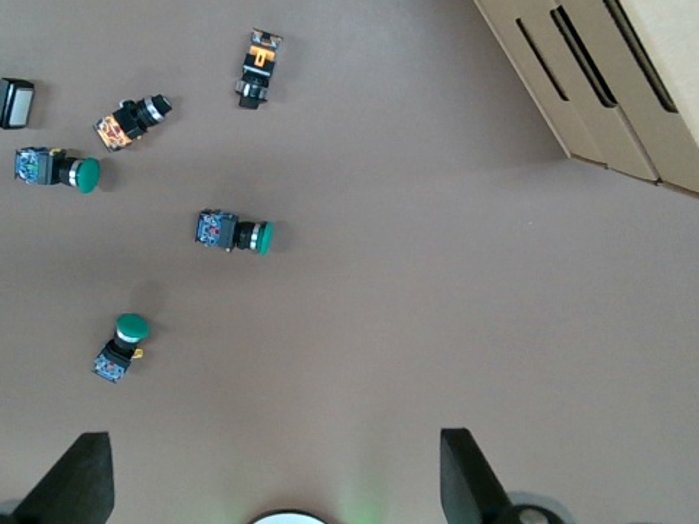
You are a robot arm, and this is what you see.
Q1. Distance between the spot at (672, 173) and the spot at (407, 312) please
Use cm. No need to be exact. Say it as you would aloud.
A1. thirty-two centimetres

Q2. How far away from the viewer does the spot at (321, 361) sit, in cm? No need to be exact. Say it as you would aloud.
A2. sixty-eight centimetres

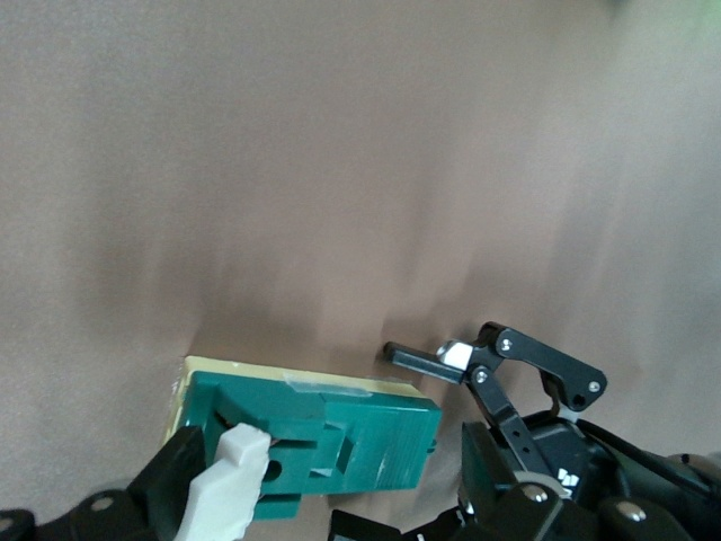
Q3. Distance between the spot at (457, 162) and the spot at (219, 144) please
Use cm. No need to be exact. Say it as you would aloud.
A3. twelve centimetres

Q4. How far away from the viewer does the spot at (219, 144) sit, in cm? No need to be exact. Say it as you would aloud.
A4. seventeen centimetres

